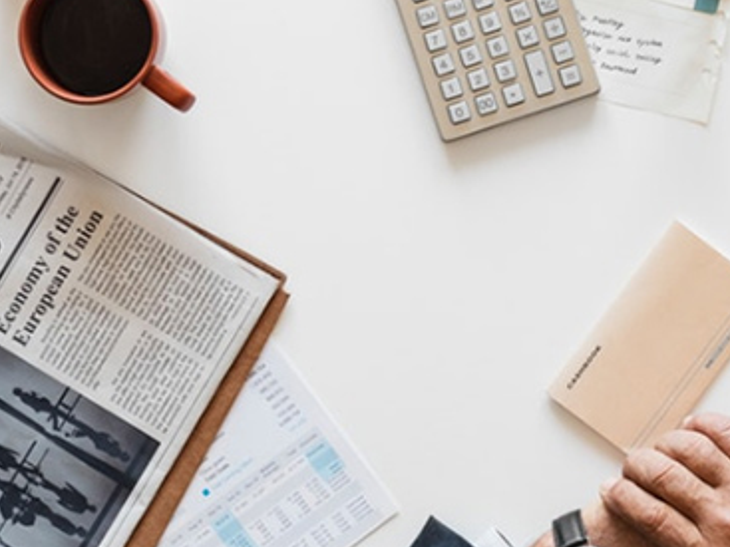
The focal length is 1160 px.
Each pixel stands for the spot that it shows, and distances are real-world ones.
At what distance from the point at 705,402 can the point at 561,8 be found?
344 millimetres

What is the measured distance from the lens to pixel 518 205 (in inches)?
37.2

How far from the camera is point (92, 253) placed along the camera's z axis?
0.97m

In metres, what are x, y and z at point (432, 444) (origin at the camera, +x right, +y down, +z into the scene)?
(0.06, 0.14, 0.97)

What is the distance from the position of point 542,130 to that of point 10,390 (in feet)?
1.59

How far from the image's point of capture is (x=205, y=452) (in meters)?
0.99

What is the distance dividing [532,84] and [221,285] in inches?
11.8

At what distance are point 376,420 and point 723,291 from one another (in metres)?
0.30

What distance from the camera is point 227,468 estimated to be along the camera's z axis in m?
0.99

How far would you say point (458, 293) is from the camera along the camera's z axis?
3.13 feet

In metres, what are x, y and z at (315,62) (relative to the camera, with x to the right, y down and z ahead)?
(-0.04, -0.17, 0.94)

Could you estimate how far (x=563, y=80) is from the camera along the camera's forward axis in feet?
3.02

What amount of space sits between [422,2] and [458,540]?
1.42ft

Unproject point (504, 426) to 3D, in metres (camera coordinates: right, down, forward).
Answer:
(0.12, 0.13, 0.96)

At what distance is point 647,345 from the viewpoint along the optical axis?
942 millimetres

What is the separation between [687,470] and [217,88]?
0.48 m

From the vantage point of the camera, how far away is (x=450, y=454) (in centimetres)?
97

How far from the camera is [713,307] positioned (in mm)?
931
